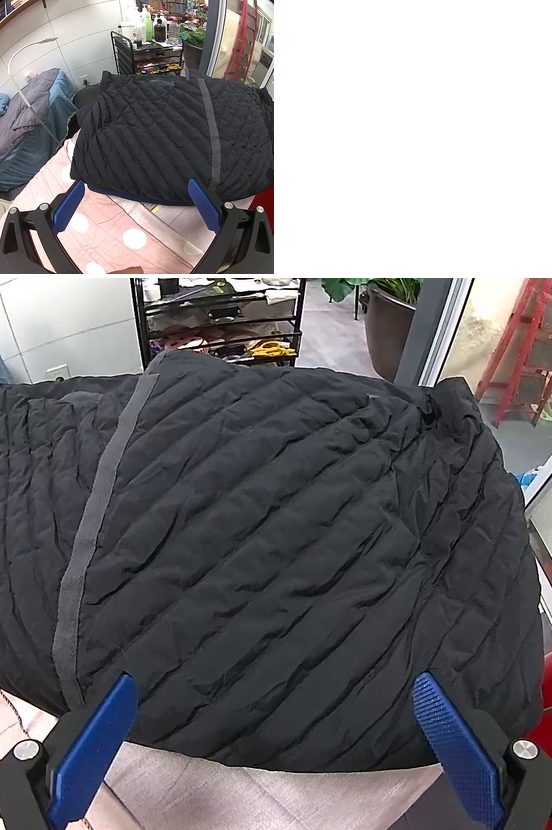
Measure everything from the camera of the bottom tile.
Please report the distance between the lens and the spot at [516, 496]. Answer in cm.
Estimated at 19.6cm.
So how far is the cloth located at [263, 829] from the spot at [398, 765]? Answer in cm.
Roughly 20.2cm.
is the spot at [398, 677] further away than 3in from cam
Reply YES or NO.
YES.
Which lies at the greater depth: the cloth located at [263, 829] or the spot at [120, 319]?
the spot at [120, 319]
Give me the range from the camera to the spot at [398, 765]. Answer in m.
0.167m.
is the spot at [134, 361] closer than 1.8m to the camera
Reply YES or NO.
YES.
